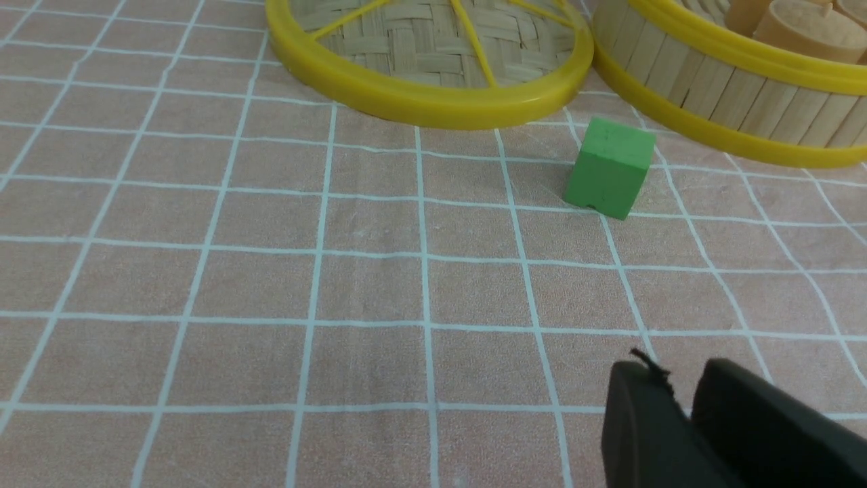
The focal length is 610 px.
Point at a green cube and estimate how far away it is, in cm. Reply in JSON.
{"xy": [609, 167], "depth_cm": 29.9}
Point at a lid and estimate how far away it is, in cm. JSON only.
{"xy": [433, 109], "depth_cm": 33.7}
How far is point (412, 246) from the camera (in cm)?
28.0
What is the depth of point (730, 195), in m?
0.342
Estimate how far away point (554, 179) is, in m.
0.330
